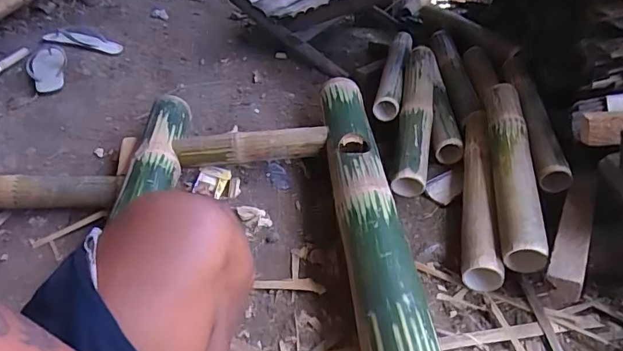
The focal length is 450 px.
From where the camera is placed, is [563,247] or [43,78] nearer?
[563,247]

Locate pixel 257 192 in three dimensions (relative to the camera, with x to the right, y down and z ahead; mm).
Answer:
(-122, 38, 1007)

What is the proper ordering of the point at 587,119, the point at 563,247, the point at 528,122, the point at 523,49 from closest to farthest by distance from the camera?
the point at 563,247 → the point at 587,119 → the point at 528,122 → the point at 523,49

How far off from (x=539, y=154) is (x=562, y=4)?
59.6 centimetres

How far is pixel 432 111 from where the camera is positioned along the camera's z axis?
110.0cm

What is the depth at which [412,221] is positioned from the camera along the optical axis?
936 millimetres

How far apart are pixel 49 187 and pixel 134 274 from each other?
778 mm

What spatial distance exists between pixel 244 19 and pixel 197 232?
69.31 inches

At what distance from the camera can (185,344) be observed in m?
0.319

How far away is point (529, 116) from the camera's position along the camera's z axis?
1024 mm

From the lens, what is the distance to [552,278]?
67.1 cm

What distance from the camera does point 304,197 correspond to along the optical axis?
96.7 cm

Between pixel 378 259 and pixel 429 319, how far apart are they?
118 mm

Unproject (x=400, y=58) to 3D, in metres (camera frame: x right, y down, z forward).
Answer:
(0.277, -0.363, 1.380)

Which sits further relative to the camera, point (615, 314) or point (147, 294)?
point (615, 314)

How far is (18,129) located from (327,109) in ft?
2.680

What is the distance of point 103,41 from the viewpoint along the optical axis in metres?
1.595

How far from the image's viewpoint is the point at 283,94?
137.3cm

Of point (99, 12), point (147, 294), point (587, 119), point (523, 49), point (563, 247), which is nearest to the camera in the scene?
point (147, 294)

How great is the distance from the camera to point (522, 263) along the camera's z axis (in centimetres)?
74.3

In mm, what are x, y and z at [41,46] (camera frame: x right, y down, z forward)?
(-932, -445, 1557)

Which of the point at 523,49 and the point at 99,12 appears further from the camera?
the point at 99,12

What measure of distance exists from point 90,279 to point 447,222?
2.462 feet
